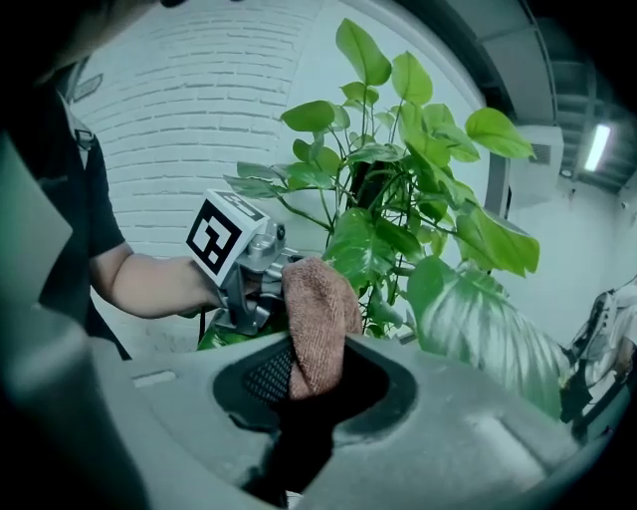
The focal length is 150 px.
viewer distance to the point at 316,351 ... 0.08 m.
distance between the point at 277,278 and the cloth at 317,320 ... 0.06 m.
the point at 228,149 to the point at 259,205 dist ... 0.24 m.
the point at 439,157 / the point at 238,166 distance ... 0.44 m.
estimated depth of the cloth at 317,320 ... 0.08 m.
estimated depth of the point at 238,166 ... 0.34 m.
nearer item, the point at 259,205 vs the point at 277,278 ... The point at 277,278.
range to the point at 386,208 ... 0.32 m.
